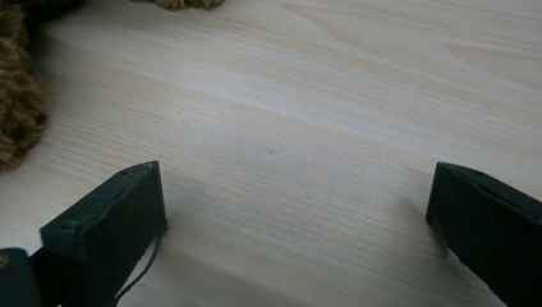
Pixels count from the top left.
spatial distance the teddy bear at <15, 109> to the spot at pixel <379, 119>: 5.9 inches.
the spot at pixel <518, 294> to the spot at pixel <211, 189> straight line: 3.6 inches.
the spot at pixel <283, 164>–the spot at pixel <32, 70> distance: 5.2 inches.
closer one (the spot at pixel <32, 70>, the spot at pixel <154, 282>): The spot at pixel <154, 282>.
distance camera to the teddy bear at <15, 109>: 4.3 inches.
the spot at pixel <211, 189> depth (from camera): 4.2 inches.
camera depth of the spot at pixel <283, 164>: 4.4 inches.
